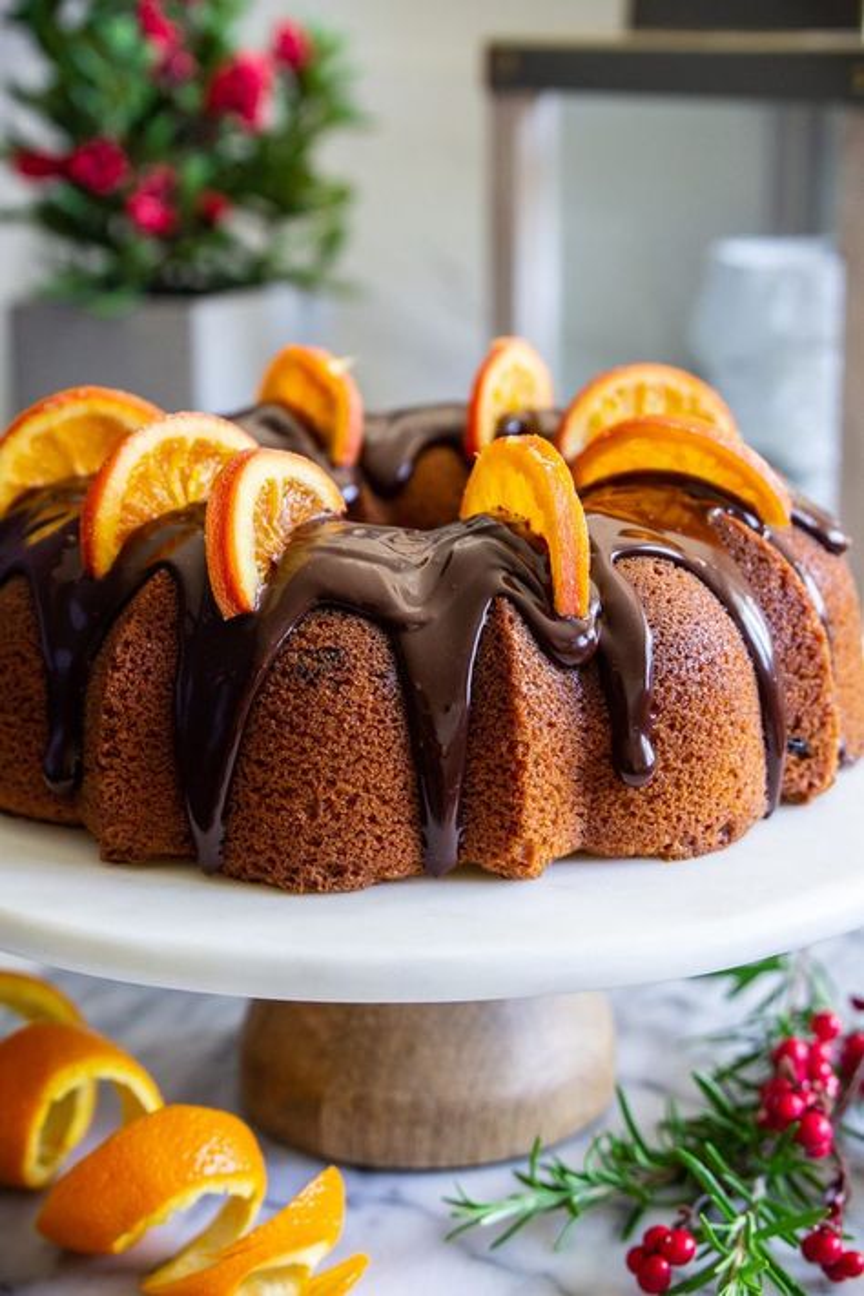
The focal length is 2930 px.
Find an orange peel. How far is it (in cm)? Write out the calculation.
Pixel: (159, 1187)
Endpoints: (37, 1224), (261, 1154)
Span in the image = √((261 - 37)² + (1224 - 1154)²) = 235 px
True span ≈ 5.5 cm
Distance from the camera = focal length · true span / span in the image = 2930 · 5.5 / 235 = 68.6 cm
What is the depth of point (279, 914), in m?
0.668
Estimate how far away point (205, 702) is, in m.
0.685
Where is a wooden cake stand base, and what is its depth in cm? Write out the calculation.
Pixel: (427, 1078)
Endpoints: (245, 1085), (613, 1070)
Span in the image = √((613 - 245)² + (1085 - 1070)²) = 368 px
True span ≈ 9.4 cm
Distance from the camera = focal length · true span / span in the image = 2930 · 9.4 / 368 = 74.8 cm
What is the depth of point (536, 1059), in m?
0.754
